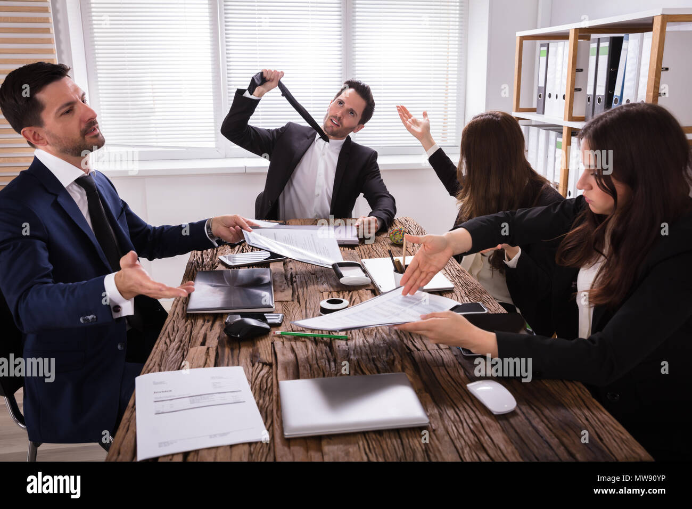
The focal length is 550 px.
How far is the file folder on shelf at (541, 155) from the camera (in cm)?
305.3
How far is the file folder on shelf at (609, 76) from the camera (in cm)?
233.0
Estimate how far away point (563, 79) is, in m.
2.73
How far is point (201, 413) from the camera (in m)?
0.96
